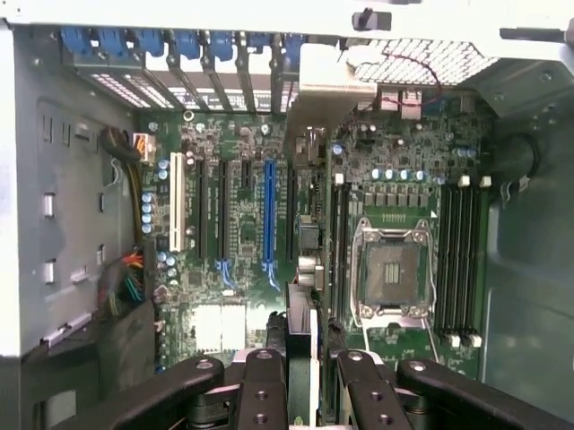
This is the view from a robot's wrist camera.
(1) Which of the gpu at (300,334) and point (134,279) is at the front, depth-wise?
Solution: the gpu at (300,334)
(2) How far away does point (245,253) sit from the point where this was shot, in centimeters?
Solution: 32.3cm
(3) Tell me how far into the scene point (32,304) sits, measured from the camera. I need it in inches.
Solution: 7.4in
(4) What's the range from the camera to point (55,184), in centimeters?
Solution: 20.6cm
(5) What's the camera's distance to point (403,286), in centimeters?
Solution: 33.0cm
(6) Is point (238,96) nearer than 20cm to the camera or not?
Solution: nope
